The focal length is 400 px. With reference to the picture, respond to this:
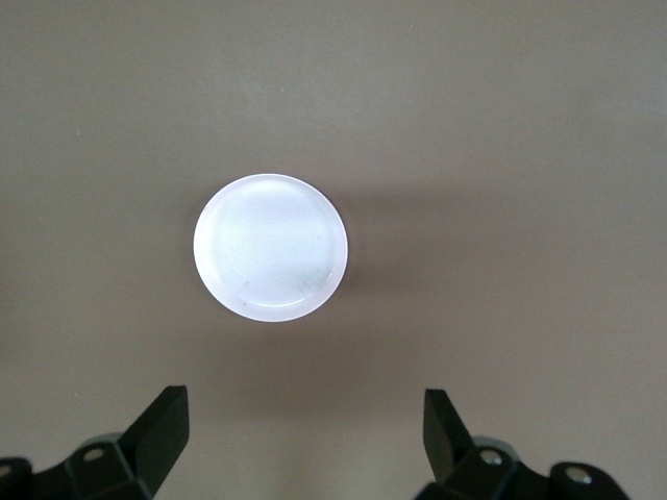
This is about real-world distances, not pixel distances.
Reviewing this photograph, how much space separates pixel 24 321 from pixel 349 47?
0.53m

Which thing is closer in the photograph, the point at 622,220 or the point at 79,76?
the point at 79,76

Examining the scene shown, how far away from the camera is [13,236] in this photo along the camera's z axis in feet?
1.60

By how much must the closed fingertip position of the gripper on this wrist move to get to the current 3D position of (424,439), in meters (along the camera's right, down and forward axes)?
(0.043, 0.009, -0.016)

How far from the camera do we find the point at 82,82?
448mm

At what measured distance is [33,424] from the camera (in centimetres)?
55.2

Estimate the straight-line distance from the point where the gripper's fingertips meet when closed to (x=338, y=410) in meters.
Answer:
0.43

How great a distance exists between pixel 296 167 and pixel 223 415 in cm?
35.5

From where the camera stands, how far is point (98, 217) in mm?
486

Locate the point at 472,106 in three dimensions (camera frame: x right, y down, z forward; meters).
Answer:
(0.160, -0.170, 0.470)

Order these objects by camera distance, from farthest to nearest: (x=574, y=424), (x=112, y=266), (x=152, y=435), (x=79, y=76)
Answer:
1. (x=574, y=424)
2. (x=112, y=266)
3. (x=79, y=76)
4. (x=152, y=435)

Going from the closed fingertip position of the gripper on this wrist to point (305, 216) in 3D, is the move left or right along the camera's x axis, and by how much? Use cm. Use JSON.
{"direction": "left", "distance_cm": 2.6}

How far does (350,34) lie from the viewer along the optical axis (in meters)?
0.45

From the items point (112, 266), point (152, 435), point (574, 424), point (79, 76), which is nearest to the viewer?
point (152, 435)

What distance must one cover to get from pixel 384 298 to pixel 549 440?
0.34m

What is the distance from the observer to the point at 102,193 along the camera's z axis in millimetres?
479

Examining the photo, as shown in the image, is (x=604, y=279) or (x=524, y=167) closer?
(x=524, y=167)

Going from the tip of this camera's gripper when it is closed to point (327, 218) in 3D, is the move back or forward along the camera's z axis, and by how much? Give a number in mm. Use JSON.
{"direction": "forward", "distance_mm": 327}

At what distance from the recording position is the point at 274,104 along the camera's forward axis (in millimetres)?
462

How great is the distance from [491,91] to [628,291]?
328mm

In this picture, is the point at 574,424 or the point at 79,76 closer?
the point at 79,76

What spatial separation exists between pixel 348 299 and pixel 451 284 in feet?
0.44

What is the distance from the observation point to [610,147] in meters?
0.49

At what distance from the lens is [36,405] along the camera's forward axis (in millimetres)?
545

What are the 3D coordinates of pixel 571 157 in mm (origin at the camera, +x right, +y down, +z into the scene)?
(288, -115, 489)

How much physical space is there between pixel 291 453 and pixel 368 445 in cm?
11.2

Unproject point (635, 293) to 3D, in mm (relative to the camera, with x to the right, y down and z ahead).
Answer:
(401, 56, 536)
